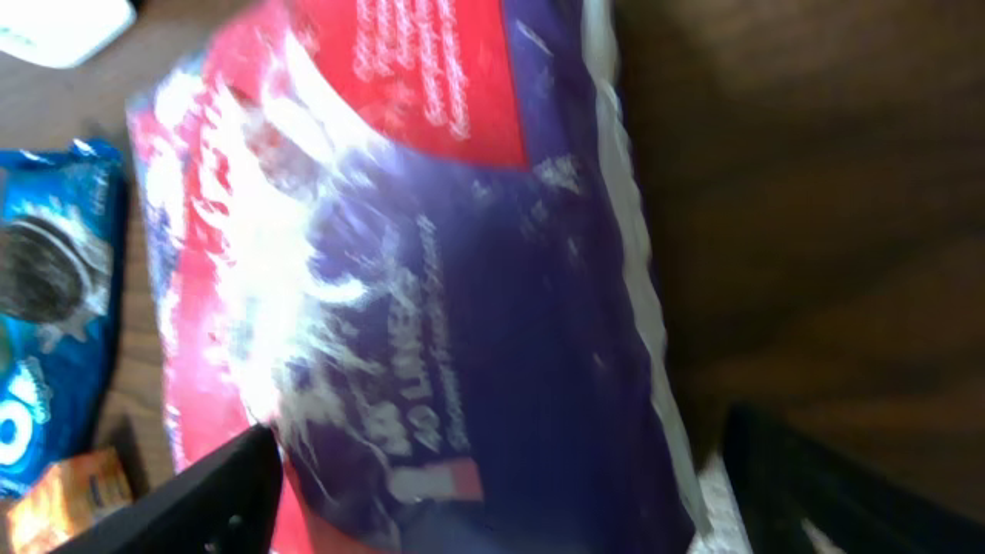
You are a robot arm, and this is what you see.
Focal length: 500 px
Is the Oreo pack at [63, 205] left or right of the gripper, and by how much?
[A] left: 19 cm
[B] right: 19 cm
Answer: [A] left: 19 cm
Suppose you drive the end effector forward by 30 cm. Would you still come up short of the Oreo pack at [63, 205]?
[A] No
[B] Yes
Answer: [A] No
How far above or below the gripper's pointing line is the Oreo pack at [63, 205] in the wrist camera image? Round it.
Answer: Up: 1 cm
